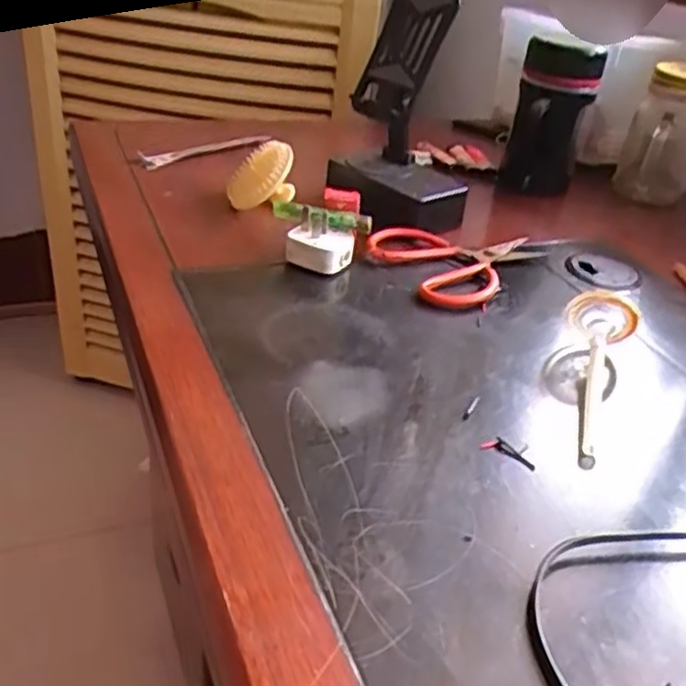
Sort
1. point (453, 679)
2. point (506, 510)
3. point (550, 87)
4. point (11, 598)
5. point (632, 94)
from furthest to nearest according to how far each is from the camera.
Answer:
point (11, 598) > point (632, 94) > point (550, 87) > point (506, 510) > point (453, 679)

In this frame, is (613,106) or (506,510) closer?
(506,510)

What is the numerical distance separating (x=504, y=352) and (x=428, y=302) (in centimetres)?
7.3

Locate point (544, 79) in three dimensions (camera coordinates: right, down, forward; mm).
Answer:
(184, -241, 657)

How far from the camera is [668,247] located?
0.766 m

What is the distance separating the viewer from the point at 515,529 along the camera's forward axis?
34.9 cm

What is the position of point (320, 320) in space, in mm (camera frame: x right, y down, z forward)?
(-16, -16, 499)

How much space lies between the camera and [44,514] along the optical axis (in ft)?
4.201

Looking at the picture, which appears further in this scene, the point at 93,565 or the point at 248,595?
the point at 93,565

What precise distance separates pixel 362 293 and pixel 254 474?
0.745 feet

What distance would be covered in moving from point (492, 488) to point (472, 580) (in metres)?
0.064

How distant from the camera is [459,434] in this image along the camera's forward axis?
0.405 m

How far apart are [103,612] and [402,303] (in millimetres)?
963

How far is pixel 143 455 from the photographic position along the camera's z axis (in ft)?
4.005

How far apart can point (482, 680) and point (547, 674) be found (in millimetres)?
27

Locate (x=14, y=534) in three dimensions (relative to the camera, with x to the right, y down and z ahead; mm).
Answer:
(-572, 333, 1250)

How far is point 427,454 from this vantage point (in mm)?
391

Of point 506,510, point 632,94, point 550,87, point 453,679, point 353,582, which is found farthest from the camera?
point 632,94

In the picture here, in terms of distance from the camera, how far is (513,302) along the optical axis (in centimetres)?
54.0

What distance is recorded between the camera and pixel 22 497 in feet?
4.323

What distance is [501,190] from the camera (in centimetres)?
72.4

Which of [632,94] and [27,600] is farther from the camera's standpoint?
[27,600]

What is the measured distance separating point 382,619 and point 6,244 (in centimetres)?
171.4
